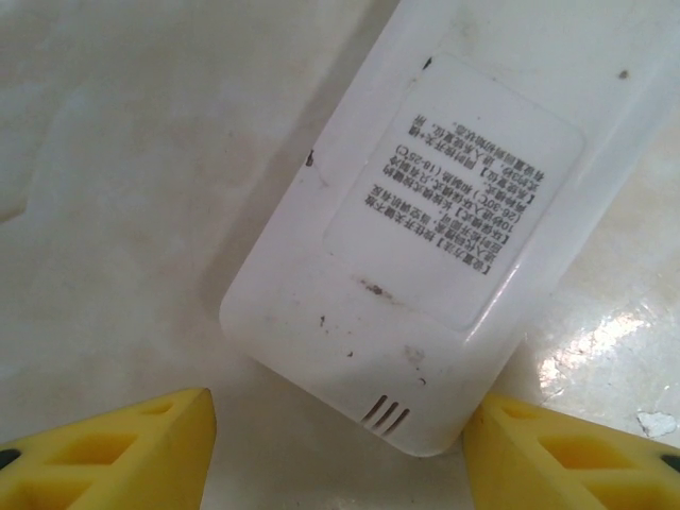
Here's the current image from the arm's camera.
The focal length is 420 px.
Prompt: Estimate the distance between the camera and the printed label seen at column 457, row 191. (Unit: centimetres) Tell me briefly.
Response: 7.3 centimetres or so.

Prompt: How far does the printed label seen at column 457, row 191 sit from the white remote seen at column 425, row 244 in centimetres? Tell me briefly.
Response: Somewhere around 1.1 centimetres.

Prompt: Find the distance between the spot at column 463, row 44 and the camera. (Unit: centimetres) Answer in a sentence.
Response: It's about 7.2 centimetres away.

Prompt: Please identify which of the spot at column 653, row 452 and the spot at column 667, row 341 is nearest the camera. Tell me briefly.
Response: Going with the spot at column 653, row 452.

